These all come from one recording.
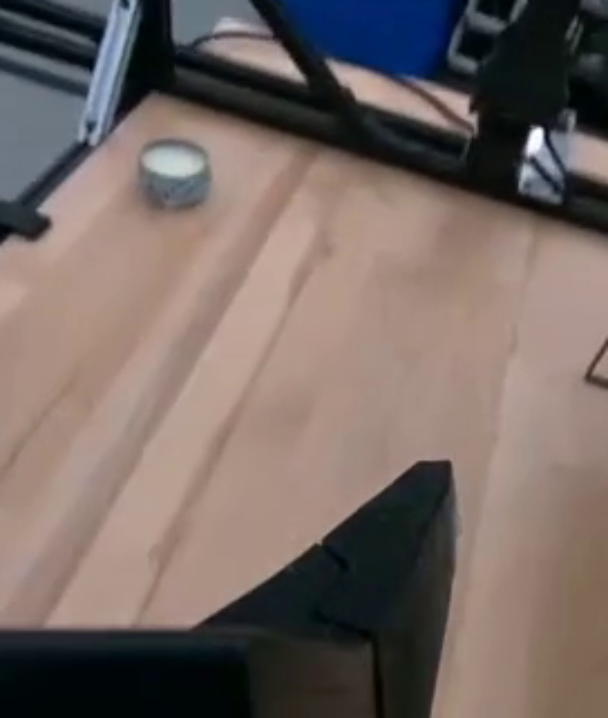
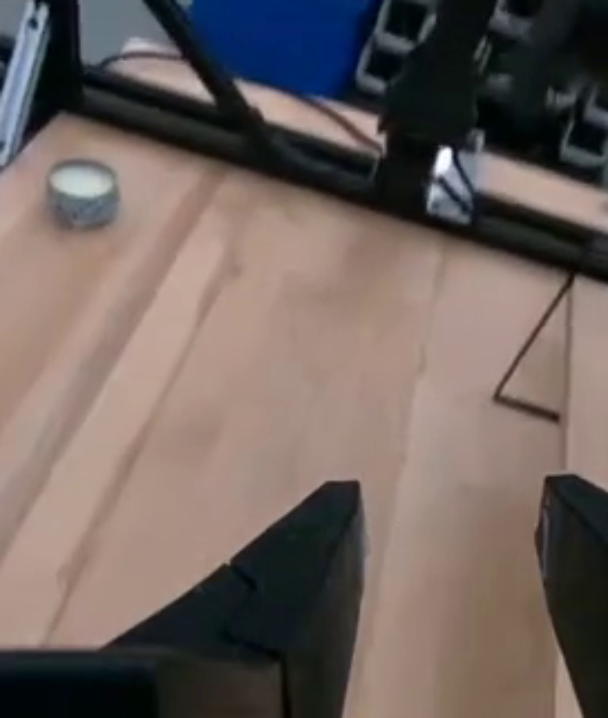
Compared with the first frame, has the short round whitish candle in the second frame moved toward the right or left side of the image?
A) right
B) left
B
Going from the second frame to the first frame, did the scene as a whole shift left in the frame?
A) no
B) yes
A
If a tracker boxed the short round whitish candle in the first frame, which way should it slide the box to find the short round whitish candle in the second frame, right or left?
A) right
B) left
B
